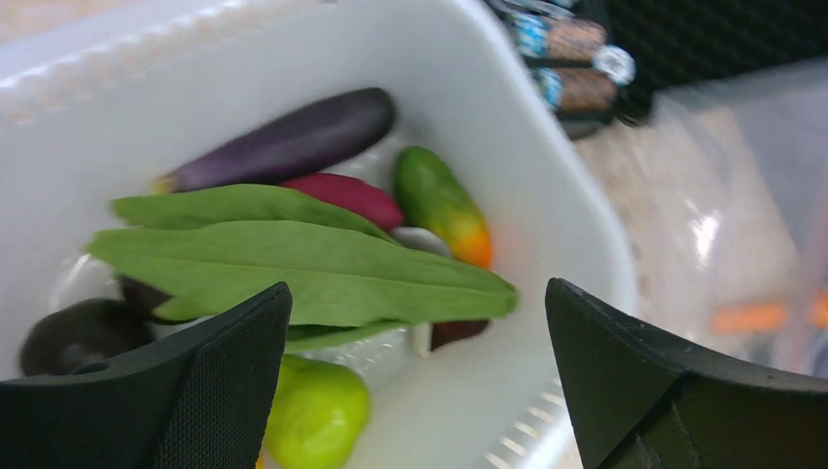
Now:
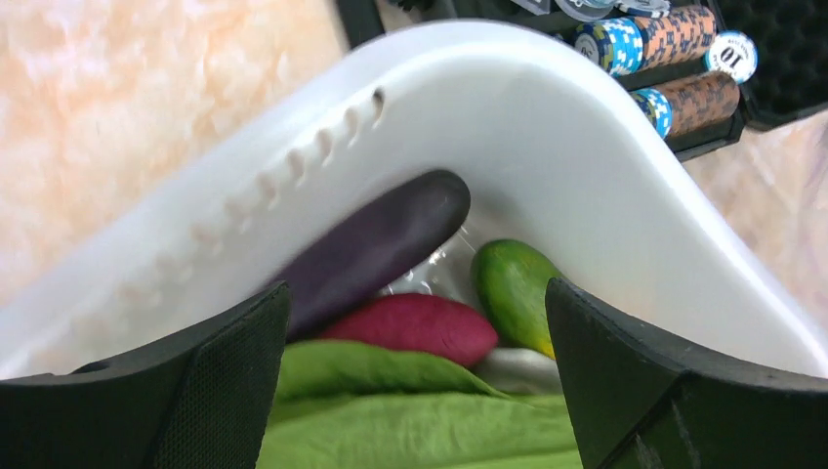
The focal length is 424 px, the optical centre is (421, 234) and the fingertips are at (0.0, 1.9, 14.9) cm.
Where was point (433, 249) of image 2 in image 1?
[363, 147]
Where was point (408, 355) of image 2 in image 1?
[330, 206]
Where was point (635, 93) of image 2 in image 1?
[535, 68]
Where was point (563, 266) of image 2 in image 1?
[462, 176]
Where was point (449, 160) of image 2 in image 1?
[382, 79]
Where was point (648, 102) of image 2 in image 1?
[545, 76]
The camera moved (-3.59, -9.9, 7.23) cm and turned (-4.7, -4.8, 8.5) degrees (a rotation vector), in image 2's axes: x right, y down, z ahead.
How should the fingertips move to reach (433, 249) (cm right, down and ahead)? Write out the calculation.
In image 1: (363, 147)
Lens distortion: small
Corrected for the turn = (363, 147) rotated by (4.7, 4.8, -8.5) degrees = (383, 118)
Shift in y = 118 − 249 = -131 px
Pixels from centre = 118 − 234 = -116 px
Depth = (focal length × move down − pixels from centre × move ahead) / shift = (424 × (-9.9) − (-116) × 7.23) / (-131) = (-4197.6 − (-838.68)) / (-131) = -3358.92 / (-131) = 25.6 cm
Right of the camera = (x − centre x) × depth / focal length = (433 − 421) × 25.6 / 424 = 0.7 cm
Down from the camera = (y − centre y) × depth / focal length = (249 − 234) × 25.6 / 424 = 0.9 cm
Offset = (right, down, depth) − fingertips = (0.7, 0.9, 25.6) − (0.0, 1.9, 14.9) = (0.7, -1.0, 10.7) cm
Between the fingers? no
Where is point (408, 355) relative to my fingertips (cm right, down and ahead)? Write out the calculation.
In image 1: (330, 206)
Lens distortion: small
Corrected for the turn = (330, 206) rotated by (4.7, 4.8, -8.5) degrees = (360, 183)
Shift in y = 183 − 355 = -172 px
Pixels from centre = 183 − 234 = -51 px
Depth = (focal length × move down − pixels from centre × move ahead) / shift = (424 × (-9.9) − (-51) × 7.23) / (-172) = (-4197.6 − (-368.73)) / (-172) = -3828.87 / (-172) = 22.3 cm
Right of the camera = (x − centre x) × depth / focal length = (408 − 421) × 22.3 / 424 = -0.7 cm
Down from the camera = (y − centre y) × depth / focal length = (355 − 234) × 22.3 / 424 = 6.4 cm
Offset = (right, down, depth) − fingertips = (-0.7, 6.4, 22.3) − (0.0, 1.9, 14.9) = (-0.7, 4.5, 7.4) cm
Between the fingers? no
